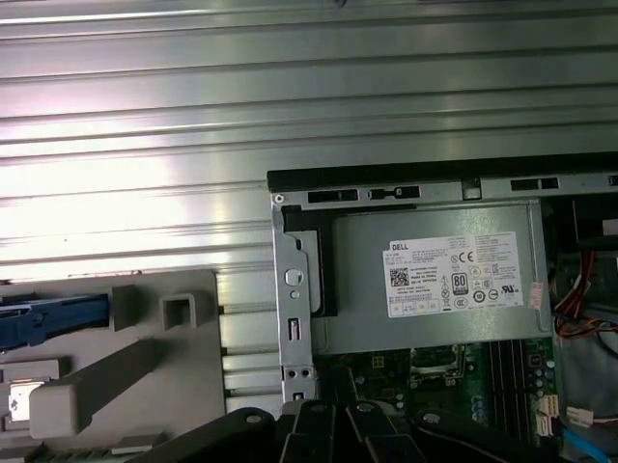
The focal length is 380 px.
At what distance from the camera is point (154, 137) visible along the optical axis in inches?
14.76

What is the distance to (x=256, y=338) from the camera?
1.200ft

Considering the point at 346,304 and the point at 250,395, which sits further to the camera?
the point at 250,395

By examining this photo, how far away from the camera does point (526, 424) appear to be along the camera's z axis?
0.345 meters

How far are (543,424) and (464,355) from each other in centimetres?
9.7

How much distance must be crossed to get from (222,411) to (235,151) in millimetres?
249

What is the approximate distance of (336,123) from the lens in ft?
1.246

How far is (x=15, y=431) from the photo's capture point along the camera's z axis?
341mm

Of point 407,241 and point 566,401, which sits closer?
point 407,241

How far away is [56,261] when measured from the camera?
36.7cm

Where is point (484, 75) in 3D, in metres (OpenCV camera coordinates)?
(0.179, -0.164, 0.386)

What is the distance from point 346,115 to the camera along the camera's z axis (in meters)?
0.381

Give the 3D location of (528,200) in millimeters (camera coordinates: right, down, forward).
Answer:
(125, -21, 216)

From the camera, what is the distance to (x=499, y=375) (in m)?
0.347

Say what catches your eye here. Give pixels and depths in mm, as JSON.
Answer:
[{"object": "grey plastic holder", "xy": [146, 358], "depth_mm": 341}, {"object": "open black computer case", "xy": [386, 179], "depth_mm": 206}, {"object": "disk", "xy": [48, 321], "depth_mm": 247}, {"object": "ribbed silver metal table", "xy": [242, 96], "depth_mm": 379}, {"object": "green circuit board", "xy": [435, 362], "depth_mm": 347}, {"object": "pale perforated metal frame strip", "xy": [294, 290], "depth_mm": 197}]

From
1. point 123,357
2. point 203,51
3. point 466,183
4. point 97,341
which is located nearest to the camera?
point 466,183

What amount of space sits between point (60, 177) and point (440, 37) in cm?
40.6

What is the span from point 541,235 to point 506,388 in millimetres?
197
